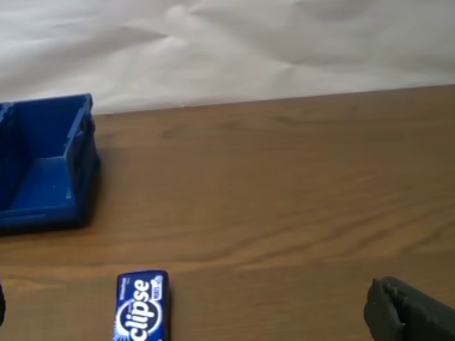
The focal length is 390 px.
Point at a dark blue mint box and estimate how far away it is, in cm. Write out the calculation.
Position in the image: (144, 298)
Endpoints: (115, 319), (169, 320)
Size in the image = √((169 − 115)² + (320 − 319)²) = 54 px
Physical size ≈ 3.6 cm
Distance from the camera = focal length × physical size / size in the image = 390 × 3.6 / 54 = 26.0 cm
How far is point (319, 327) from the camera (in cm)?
27.3
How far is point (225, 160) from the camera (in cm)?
47.1
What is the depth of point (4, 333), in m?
0.287
